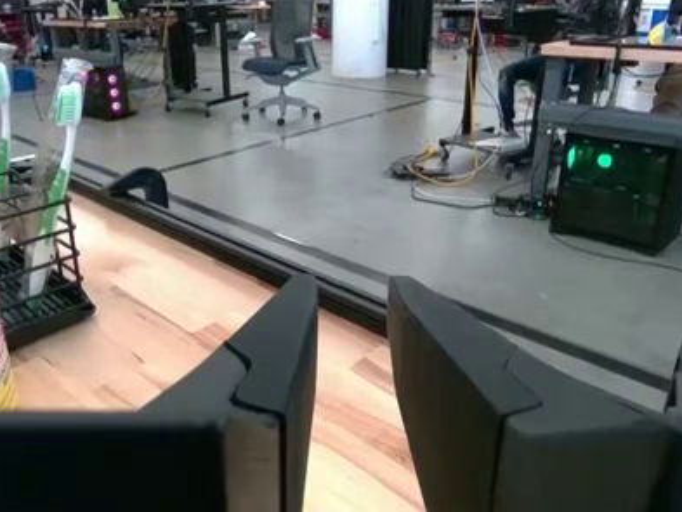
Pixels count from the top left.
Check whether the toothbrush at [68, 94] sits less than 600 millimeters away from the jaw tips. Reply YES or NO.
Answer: YES
